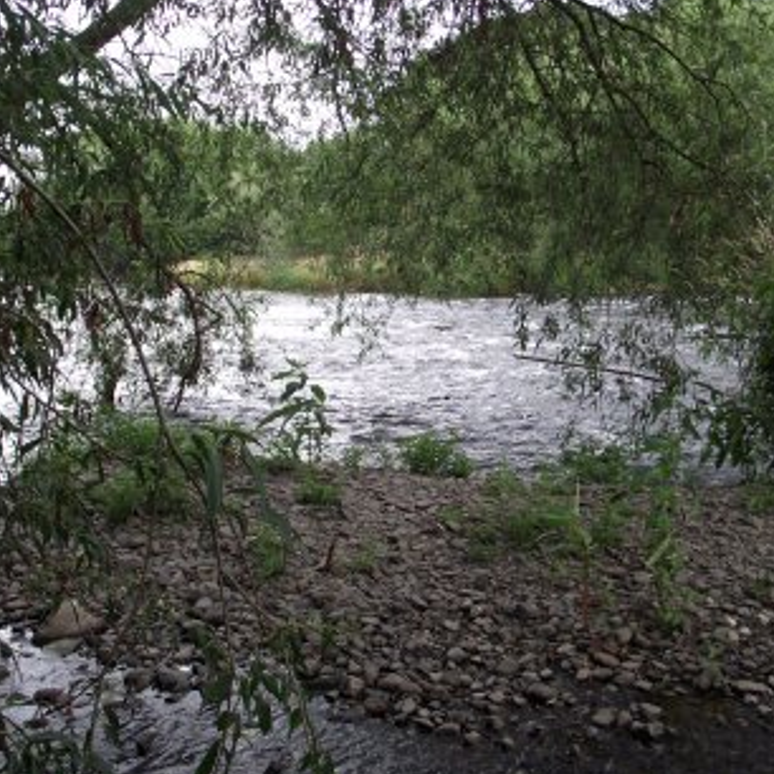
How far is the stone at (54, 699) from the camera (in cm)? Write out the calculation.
Opposite edges: (32, 695), (72, 699)
Physical span ~ 16.1 cm
Span in the image = sqrt((72 - 32)**2 + (699 - 695)**2) = 40 px
Focal length ~ 1020 px
Distance = focal length * physical span / span in the image = 1020 * 16.1 / 40 = 410.6 cm
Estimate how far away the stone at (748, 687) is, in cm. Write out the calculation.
Opposite edges: (730, 684), (771, 688)
Physical span ~ 16.6 cm
Span in the image = sqrt((771 - 730)**2 + (688 - 684)**2) = 41 px
Distance = focal length * physical span / span in the image = 1020 * 16.6 / 41 = 413.0 cm
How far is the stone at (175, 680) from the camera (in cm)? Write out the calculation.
Opposite edges: (154, 680), (190, 680)
Physical span ~ 15.5 cm
Span in the image = 190 - 154 = 36 px
Distance = focal length * physical span / span in the image = 1020 * 15.5 / 36 = 439.2 cm
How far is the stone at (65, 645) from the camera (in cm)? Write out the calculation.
Opposite edges: (42, 647), (83, 642)
Physical span ~ 19.1 cm
Span in the image = sqrt((83 - 42)**2 + (647 - 642)**2) = 41 px
Distance = focal length * physical span / span in the image = 1020 * 19.1 / 41 = 475.2 cm
